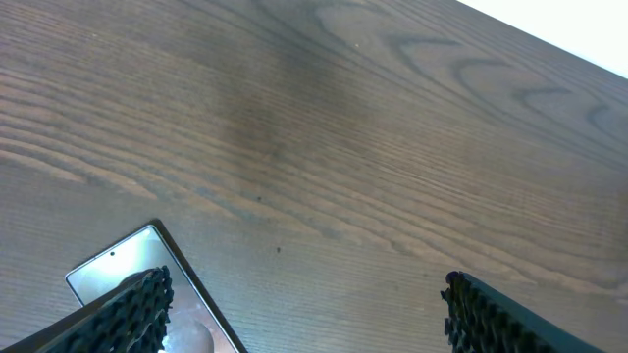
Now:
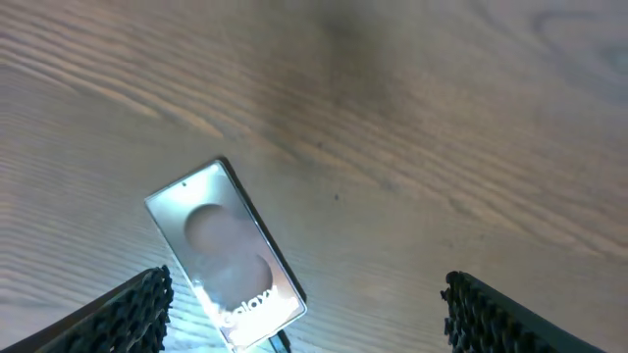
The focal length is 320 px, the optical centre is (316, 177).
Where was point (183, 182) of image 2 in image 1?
[112, 251]
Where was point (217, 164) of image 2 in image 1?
[149, 228]
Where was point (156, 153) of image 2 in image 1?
[80, 221]
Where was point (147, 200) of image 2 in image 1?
[69, 274]
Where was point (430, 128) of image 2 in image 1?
[368, 174]
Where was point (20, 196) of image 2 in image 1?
out of view
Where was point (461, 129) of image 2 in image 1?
[397, 173]
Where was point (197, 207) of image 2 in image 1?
[128, 277]
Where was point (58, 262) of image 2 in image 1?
out of view
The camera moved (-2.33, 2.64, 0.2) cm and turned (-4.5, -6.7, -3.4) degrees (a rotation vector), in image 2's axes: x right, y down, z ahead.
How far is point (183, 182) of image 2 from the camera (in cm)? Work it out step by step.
Match in image 1: (112, 251)
Lens distortion: small
With the camera's turn undone = (112, 251) rotated by (4.5, 6.7, 3.4) degrees = (160, 211)
Parallax in y = 211 − 182 = 29 px
Pixels from centre = 211 − 177 = 34 px
Depth = (focal length × move down − pixels from centre × move ahead) / parallax = (320 × 2.64 − 34 × 0.2) / 29 = (844.8 − 6.8) / 29 = 838 / 29 = 28.9 cm
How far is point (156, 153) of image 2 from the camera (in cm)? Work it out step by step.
Match in image 1: (80, 221)
Lens distortion: small
With the camera's turn undone = (80, 221) rotated by (4.5, 6.7, 3.4) degrees = (133, 181)
Parallax in y = 181 − 153 = 28 px
Pixels from centre = 181 − 177 = 4 px
Depth = (focal length × move down − pixels from centre × move ahead) / parallax = (320 × 2.64 − 4 × 0.2) / 28 = (844.8 − 0.8) / 28 = 844 / 28 = 30.1 cm
